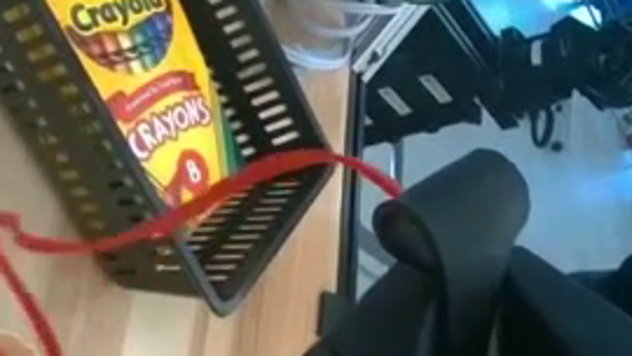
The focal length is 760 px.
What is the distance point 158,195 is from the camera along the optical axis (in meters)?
0.258

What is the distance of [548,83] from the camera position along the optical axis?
0.695m

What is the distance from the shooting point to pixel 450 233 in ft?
0.305

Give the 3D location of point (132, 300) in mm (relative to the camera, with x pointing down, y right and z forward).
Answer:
(47, -70, 308)

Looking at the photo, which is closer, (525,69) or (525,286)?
(525,286)

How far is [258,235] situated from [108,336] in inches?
2.60

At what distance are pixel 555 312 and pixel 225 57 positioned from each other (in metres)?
0.274

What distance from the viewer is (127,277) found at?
29.1cm

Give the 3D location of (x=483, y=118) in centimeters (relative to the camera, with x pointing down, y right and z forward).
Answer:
(-5.8, 16.3, 72.0)

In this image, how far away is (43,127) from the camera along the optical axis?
268 mm

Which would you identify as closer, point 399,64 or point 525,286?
point 525,286

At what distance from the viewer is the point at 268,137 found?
0.351 meters

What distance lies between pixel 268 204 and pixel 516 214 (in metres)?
0.229

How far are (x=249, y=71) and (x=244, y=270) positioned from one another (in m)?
0.095

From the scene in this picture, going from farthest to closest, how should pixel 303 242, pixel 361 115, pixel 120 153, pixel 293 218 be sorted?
pixel 361 115 > pixel 303 242 > pixel 293 218 > pixel 120 153

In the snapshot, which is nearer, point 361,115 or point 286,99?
point 286,99

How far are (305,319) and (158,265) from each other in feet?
0.467

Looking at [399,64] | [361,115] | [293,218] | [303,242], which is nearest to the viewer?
[293,218]

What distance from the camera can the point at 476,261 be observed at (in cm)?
9.3

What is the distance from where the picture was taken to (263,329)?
0.370 m

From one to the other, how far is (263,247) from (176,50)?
0.085m

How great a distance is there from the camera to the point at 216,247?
0.301 metres

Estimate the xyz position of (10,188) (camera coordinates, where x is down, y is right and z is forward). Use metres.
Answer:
(0.003, -0.104, 0.274)
